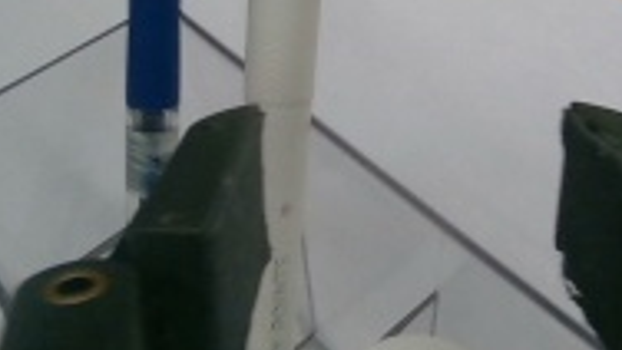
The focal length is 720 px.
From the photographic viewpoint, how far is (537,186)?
0.245 m

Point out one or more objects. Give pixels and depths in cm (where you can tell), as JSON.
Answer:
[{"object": "blue pen", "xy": [153, 8]}, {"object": "white pen", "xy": [286, 57], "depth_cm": 12.4}]

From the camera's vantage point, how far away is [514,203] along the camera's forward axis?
24.1 centimetres

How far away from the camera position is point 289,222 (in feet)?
0.420

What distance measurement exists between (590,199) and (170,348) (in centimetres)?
5.3

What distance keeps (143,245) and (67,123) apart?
0.315ft

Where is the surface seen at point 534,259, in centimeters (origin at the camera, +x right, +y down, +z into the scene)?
(7.1, 2.7, 22.8)

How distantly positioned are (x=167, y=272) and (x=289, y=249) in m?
0.063

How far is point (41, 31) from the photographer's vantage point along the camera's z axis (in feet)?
1.030

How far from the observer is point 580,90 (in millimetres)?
271

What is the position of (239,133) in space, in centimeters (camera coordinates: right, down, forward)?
(-0.9, -0.5, 9.1)

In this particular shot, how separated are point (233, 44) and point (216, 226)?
0.237 metres

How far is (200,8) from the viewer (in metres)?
0.316

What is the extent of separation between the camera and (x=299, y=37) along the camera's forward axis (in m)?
0.123

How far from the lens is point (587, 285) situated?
0.301 feet
